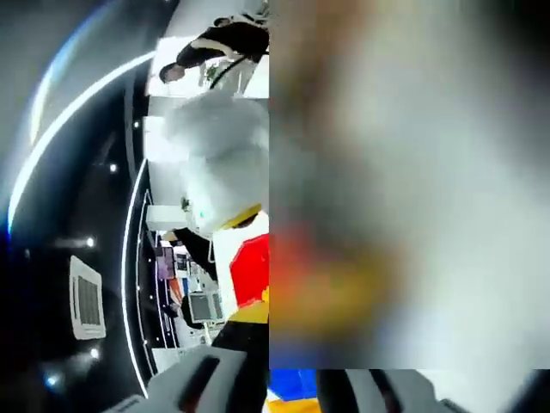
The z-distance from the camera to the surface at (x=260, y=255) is 312 millimetres.
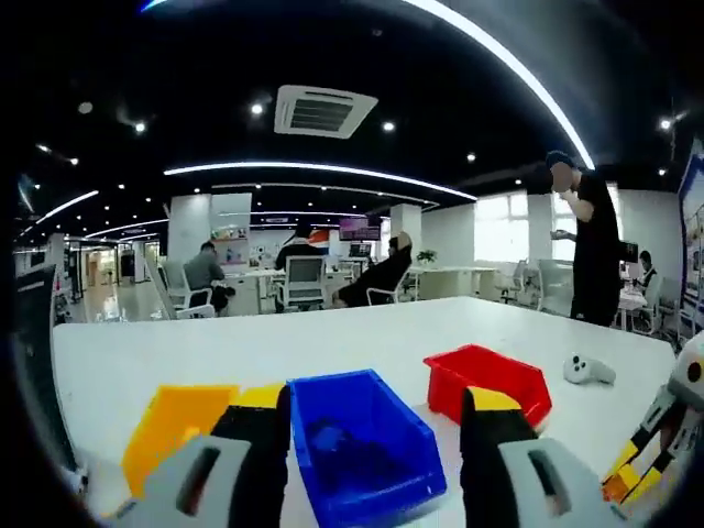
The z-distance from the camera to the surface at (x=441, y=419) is 281 millimetres.
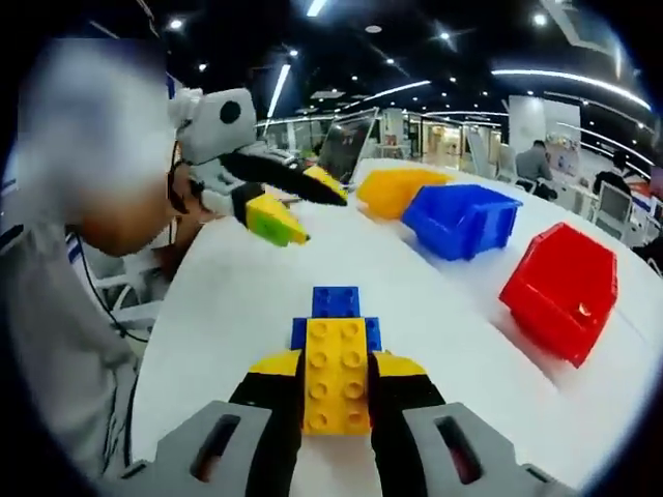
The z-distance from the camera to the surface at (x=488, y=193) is 311 millimetres.
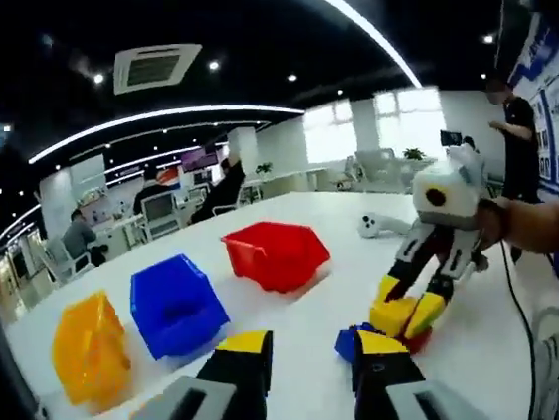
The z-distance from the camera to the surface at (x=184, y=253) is 584 millimetres.
